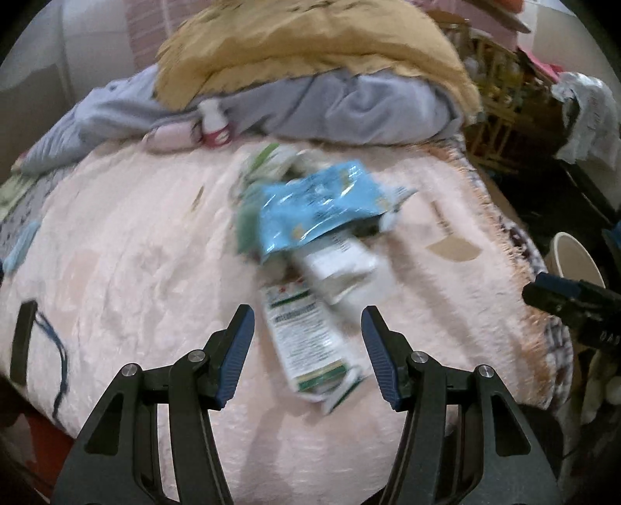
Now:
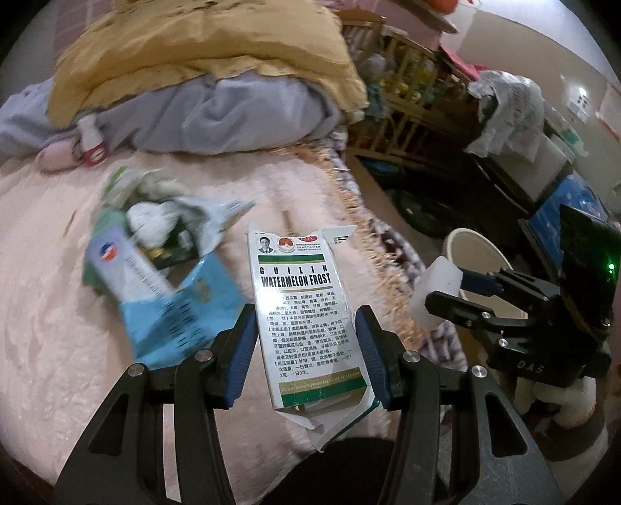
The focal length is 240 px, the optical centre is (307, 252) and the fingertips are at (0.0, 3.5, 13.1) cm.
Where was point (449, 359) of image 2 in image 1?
[561, 345]
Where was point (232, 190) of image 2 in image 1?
[383, 179]
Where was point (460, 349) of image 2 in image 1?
[569, 338]
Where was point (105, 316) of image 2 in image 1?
[255, 288]
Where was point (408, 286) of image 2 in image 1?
[533, 276]
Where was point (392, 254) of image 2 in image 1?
[519, 248]
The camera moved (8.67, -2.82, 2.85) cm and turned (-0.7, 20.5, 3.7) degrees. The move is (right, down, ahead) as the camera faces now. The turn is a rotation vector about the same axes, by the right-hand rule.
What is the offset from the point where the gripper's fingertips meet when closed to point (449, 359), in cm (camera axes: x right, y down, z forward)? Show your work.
Same point in image 1: (561, 345)
Lens distortion: too large to triangulate
Estimated depth ~ 22.1 cm
Right of the camera ~ 16.4 cm
Down from the camera ~ 12.3 cm
Offset = (right, down, depth) - fingertips = (16.4, 12.3, 22.1) - (0.0, 3.5, 13.1) = (16.4, 8.8, 9.0) cm
Between the fingers? no
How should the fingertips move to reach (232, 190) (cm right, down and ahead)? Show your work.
Same point in image 1: (383, 179)
Lens distortion: too large to triangulate
Estimated depth ~ 32.9 cm
Right of the camera ~ -10.9 cm
Down from the camera ~ -9.0 cm
Offset = (right, down, depth) - fingertips = (-10.9, -9.0, 32.9) - (0.0, 3.5, 13.1) = (-10.9, -12.5, 19.8) cm
Between the fingers? no
